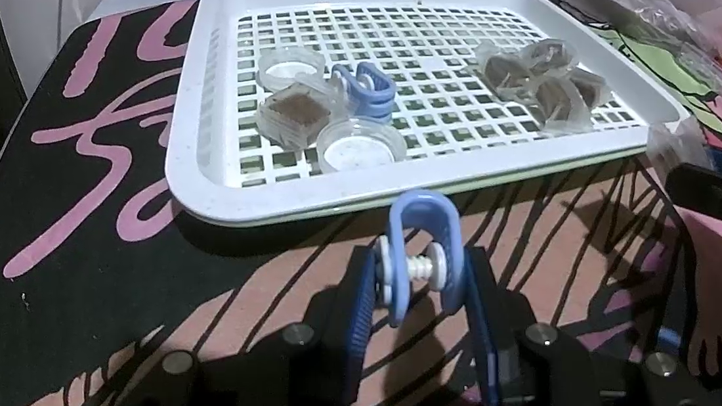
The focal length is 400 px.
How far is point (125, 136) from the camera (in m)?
0.190
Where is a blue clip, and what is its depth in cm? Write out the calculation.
Pixel: (371, 90)
Edge pixels: (348, 99), (392, 80)
Span in the image = sqrt((392 - 348)**2 + (99 - 80)**2) = 48 px
Real span ~ 2.6 cm
Distance from the camera = focal length * real span / span in the image = 400 * 2.6 / 48 = 21.7 cm
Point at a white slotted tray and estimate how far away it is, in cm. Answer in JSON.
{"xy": [419, 24], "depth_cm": 32.8}
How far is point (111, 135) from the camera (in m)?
0.188
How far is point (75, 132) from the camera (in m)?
0.183
